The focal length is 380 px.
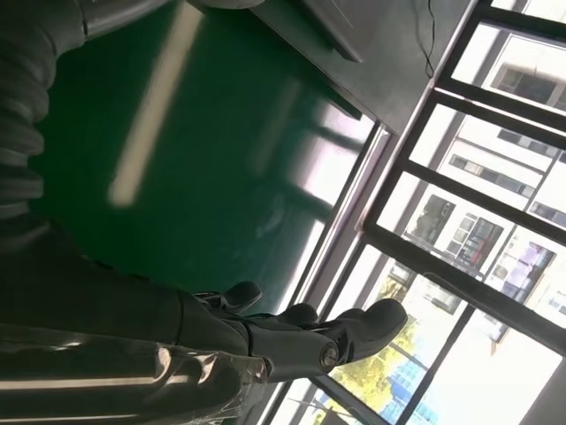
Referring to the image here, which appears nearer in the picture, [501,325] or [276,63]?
[276,63]

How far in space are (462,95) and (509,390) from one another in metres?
1.732

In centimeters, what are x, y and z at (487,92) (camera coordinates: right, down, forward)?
(121.9, -71.3, 219.8)

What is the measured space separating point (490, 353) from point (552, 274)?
565 millimetres

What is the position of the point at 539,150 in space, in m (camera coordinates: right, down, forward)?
(1.460, -0.351, 2.083)

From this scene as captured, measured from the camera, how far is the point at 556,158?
2.043m

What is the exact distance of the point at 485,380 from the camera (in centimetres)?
210.0

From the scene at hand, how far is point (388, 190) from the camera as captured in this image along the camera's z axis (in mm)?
2423

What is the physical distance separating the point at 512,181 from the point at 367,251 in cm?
96.2

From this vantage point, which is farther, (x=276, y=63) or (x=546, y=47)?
(x=546, y=47)

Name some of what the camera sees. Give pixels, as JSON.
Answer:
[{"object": "belt", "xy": [177, 159]}]

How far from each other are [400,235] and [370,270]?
1.000 feet

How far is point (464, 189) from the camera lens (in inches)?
88.78

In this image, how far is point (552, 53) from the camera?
208.1 cm

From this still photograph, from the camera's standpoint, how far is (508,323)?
2057 mm

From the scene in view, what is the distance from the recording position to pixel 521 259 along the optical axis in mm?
2086

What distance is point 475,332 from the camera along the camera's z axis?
7.081 ft
